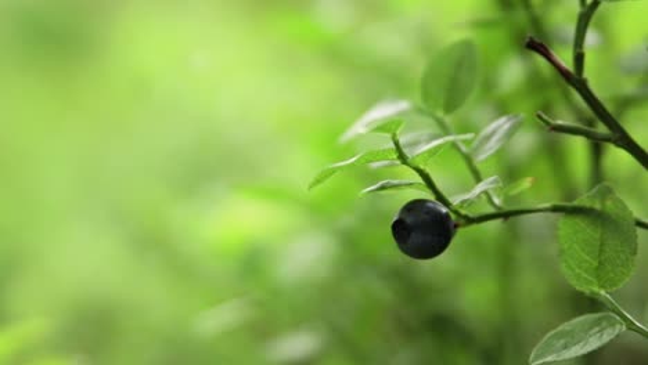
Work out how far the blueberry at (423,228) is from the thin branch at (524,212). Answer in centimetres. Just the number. 1.4
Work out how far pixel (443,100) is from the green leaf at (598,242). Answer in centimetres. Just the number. 4.6
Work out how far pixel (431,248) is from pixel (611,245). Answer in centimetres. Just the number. 2.3
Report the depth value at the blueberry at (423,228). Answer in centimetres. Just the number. 19.2
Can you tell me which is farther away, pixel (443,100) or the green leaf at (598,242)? pixel (443,100)
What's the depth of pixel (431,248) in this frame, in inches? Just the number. 7.6
